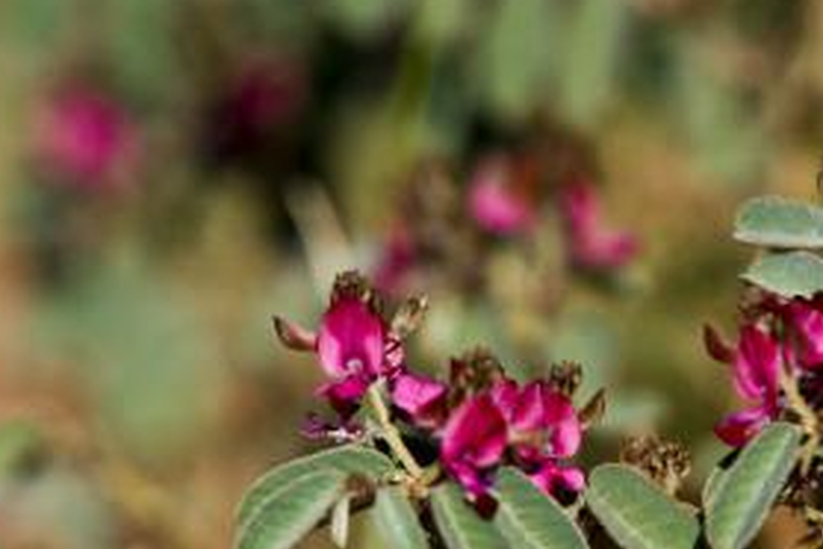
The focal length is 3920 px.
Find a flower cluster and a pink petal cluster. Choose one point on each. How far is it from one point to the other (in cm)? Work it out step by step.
Flower cluster: at (432, 405), depth ≈ 25.8 cm
Pink petal cluster: at (786, 358), depth ≈ 25.5 cm
Offset across the image ≈ 2.4 cm
Depth offset = 25.8 - 25.5 = 0.3 cm
Total distance = sqrt(offset across the image^2 + depth offset^2) = sqrt(2.4^2 + 0.3^2) = 2.4 cm
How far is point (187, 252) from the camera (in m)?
0.453
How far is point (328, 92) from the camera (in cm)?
43.9
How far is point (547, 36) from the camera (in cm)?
38.8
